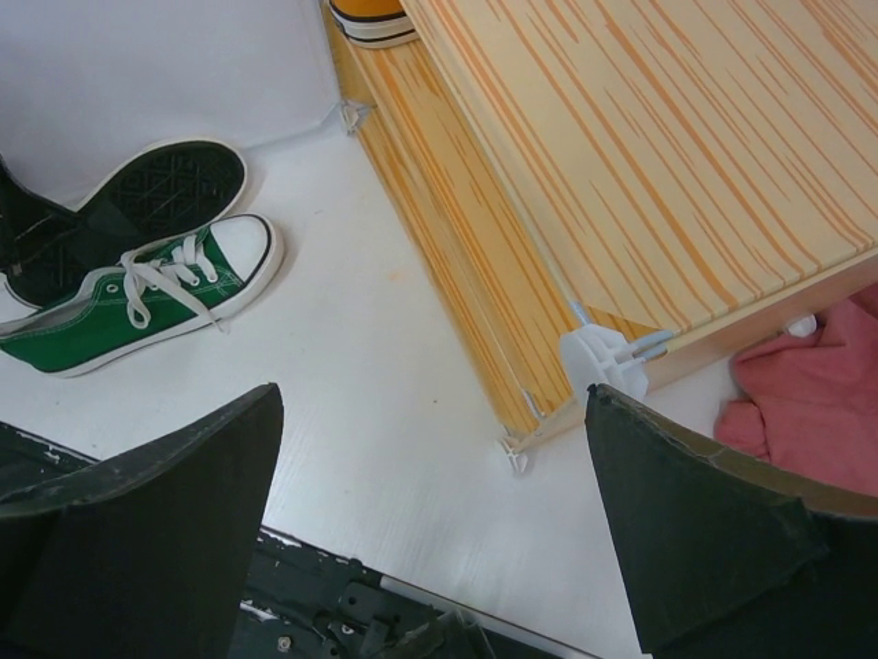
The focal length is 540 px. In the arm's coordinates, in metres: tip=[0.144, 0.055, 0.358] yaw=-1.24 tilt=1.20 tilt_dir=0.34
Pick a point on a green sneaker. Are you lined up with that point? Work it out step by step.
Green sneaker: at (172, 287)
Going straight down, the gripper lands at: (445, 471)
Offset right in the image ≈ -0.248 m
Offset up in the image ≈ 0.160 m
Image right, in the arm's axes = (cos(yaw), sin(yaw)) = (cos(-1.24), sin(-1.24)) = (0.325, -0.946)
Image up, in the arm's axes = (-sin(yaw), cos(yaw)) = (0.946, 0.325)
Move = offset right × image right + offset up × image up = -0.248 × (0.325, -0.946) + 0.160 × (0.946, 0.325) = (0.071, 0.287) m
New position = tip + move = (0.144, 0.055) + (0.071, 0.287) = (0.215, 0.342) m
Length of the move = √(0.071² + 0.287²) = 0.296 m
Lined up (within 0.02 m)? 0.296 ≥ 0.02, so no
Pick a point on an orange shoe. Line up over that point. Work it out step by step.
Orange shoe: at (373, 24)
Going straight down, the gripper lands at: (445, 471)
Offset right in the image ≈ -0.052 m
Offset up in the image ≈ 0.329 m
Image right, in the arm's axes = (cos(yaw), sin(yaw)) = (cos(-1.24), sin(-1.24)) = (0.325, -0.946)
Image up, in the arm's axes = (-sin(yaw), cos(yaw)) = (0.946, 0.325)
Move = offset right × image right + offset up × image up = -0.052 × (0.325, -0.946) + 0.329 × (0.946, 0.325) = (0.294, 0.156) m
New position = tip + move = (0.144, 0.055) + (0.294, 0.156) = (0.438, 0.211) m
Length of the move = √(0.294² + 0.156²) = 0.333 m
Already lined up (within 0.02 m)? 0.333 ≥ 0.02, so no
